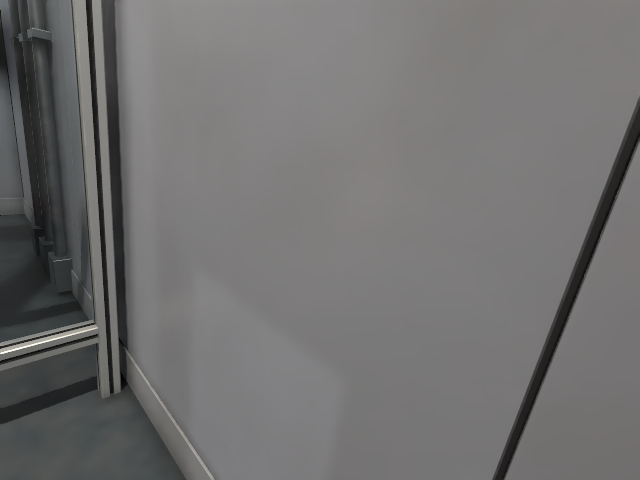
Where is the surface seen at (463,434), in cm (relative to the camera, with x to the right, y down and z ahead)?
(8.0, 10.8, 19.5)

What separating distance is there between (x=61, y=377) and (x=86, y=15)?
1.993 feet

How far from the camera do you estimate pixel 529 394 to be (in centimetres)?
17.5

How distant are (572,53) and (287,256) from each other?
211 mm

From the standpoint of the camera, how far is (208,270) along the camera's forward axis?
0.383 meters

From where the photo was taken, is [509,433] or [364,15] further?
[364,15]

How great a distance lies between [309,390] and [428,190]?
19.0 centimetres

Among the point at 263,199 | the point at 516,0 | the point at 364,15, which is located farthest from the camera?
the point at 263,199

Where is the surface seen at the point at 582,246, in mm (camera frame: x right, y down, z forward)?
(110, 3, 147)

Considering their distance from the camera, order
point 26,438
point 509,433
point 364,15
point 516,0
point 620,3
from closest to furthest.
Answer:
point 620,3 < point 516,0 < point 509,433 < point 364,15 < point 26,438

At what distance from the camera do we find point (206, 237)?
376mm

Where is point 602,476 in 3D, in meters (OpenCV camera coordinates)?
(0.122, 0.102, 0.151)

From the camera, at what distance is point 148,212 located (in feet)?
1.594

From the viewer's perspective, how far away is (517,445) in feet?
0.576

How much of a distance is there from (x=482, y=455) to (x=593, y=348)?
3.38 inches

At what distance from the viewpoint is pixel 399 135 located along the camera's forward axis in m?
0.199

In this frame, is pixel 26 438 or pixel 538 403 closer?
pixel 538 403

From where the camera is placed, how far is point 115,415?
58.9 centimetres

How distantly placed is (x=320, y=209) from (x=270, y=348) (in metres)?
0.145

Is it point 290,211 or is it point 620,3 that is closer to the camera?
point 620,3

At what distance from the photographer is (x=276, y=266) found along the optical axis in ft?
0.970

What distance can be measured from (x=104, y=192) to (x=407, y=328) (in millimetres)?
499

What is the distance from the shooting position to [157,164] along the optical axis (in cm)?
44.3
